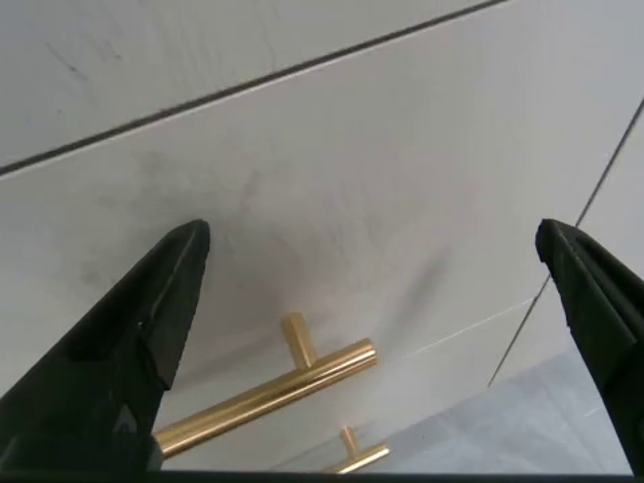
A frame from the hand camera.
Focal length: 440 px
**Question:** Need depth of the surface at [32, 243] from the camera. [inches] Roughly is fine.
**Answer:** 5

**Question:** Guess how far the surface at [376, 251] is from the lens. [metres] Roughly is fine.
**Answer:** 0.19

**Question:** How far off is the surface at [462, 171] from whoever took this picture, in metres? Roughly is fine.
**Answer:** 0.17

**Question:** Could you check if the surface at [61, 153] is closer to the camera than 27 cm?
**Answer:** Yes

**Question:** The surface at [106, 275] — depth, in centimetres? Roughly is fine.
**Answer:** 14

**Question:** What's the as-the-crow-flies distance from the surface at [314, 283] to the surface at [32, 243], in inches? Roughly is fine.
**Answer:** 4

